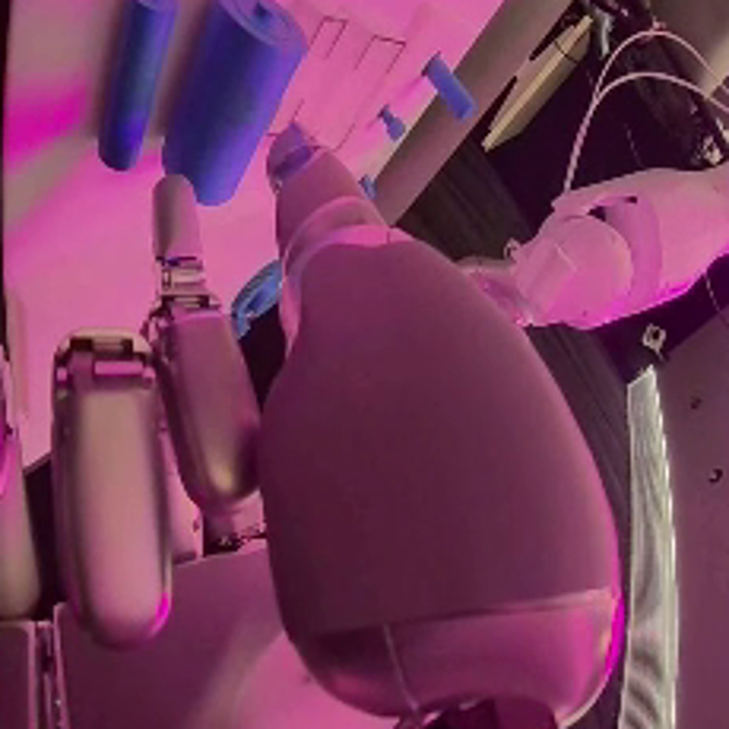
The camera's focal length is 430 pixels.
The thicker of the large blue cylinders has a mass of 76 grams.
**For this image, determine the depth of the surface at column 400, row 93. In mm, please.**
approximately 282 millimetres

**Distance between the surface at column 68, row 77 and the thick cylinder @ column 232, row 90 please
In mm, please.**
approximately 49 millimetres

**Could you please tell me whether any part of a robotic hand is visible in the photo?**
Yes, parts of a robotic hand are visible.

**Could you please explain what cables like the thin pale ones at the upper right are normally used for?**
Cables like those are normally used to carry electrical power or signals.

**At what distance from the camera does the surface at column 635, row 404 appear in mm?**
approximately 2821 millimetres

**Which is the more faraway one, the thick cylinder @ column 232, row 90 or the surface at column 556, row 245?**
the surface at column 556, row 245

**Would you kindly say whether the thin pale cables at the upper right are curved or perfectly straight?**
The thin pale cables are curved.

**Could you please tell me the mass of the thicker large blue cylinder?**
76 grams

